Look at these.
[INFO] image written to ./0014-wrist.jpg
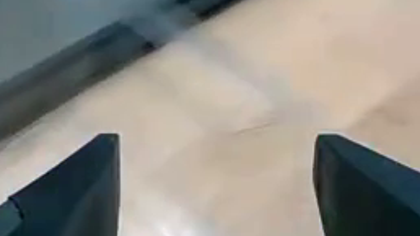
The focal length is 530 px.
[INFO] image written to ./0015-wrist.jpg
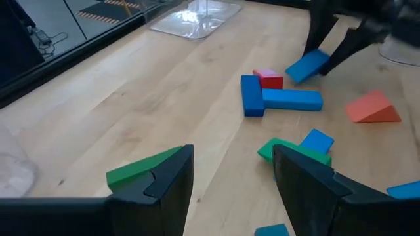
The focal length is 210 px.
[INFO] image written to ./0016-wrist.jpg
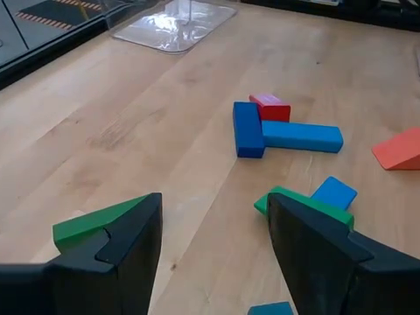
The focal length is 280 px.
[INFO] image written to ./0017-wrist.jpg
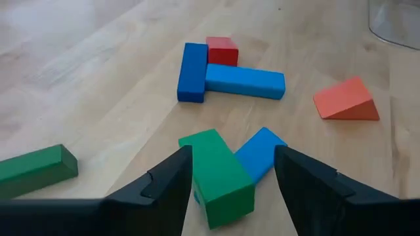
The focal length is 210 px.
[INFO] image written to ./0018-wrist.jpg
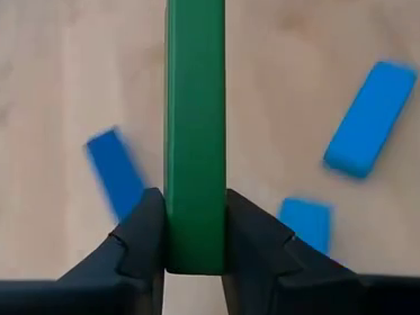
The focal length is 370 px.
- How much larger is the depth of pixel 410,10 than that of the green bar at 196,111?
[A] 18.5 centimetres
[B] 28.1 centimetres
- [A] 18.5 centimetres
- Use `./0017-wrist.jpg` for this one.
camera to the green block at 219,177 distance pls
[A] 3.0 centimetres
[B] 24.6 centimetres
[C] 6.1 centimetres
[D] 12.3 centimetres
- [D] 12.3 centimetres
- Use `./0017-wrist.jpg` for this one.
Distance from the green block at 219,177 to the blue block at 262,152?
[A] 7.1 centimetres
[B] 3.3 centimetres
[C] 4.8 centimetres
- [C] 4.8 centimetres
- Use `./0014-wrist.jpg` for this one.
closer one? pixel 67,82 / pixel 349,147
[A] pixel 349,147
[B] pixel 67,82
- [A] pixel 349,147
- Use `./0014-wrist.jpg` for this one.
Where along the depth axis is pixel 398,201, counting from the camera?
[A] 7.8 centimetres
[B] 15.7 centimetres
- [A] 7.8 centimetres
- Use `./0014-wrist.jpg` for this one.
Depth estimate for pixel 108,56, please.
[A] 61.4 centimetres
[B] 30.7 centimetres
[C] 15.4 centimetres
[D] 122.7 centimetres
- [B] 30.7 centimetres
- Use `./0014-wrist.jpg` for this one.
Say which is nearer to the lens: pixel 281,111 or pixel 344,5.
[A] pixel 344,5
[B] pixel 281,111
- [B] pixel 281,111
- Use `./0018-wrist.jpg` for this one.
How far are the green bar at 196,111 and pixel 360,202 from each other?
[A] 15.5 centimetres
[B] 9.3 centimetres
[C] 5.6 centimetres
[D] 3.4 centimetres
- [A] 15.5 centimetres
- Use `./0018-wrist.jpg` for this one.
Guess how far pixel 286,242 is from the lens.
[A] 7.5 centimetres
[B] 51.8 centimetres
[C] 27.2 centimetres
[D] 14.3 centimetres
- [A] 7.5 centimetres
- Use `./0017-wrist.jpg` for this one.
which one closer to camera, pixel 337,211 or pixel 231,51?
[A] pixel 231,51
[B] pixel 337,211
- [B] pixel 337,211
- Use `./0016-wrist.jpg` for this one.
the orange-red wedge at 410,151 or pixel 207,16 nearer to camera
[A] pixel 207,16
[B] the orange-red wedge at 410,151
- [B] the orange-red wedge at 410,151
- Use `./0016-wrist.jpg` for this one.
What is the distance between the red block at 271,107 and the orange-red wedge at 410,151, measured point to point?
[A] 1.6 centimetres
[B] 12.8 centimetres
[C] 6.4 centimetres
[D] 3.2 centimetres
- [B] 12.8 centimetres
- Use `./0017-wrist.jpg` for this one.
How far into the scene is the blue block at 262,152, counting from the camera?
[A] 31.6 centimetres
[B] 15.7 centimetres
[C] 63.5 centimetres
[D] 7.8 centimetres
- [B] 15.7 centimetres
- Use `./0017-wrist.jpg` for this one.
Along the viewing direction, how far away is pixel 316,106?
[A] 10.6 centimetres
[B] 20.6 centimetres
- [B] 20.6 centimetres
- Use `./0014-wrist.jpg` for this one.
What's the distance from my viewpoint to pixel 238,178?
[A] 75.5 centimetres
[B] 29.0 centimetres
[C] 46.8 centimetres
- [B] 29.0 centimetres
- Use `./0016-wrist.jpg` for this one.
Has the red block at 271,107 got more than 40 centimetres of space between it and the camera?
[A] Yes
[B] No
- [B] No
